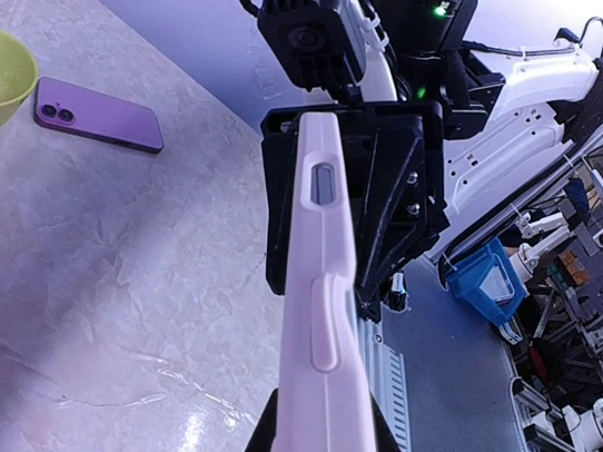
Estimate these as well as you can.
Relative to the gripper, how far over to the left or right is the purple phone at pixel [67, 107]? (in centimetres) 24.0 to the left
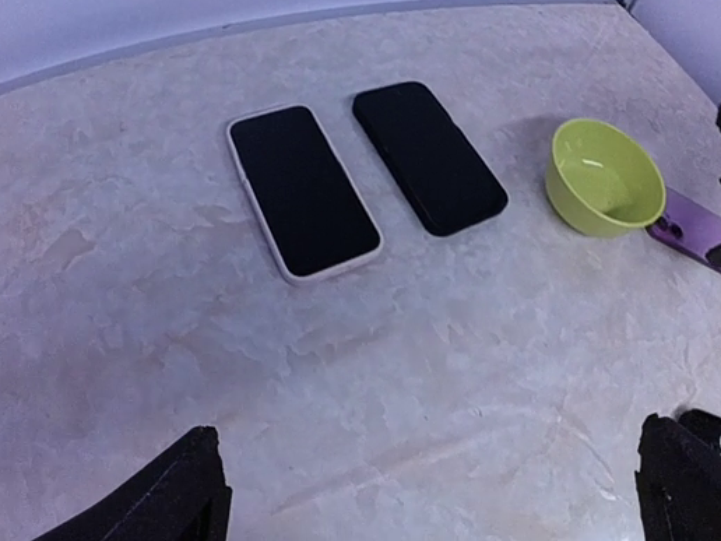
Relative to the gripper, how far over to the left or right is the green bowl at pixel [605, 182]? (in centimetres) 16.8 to the right
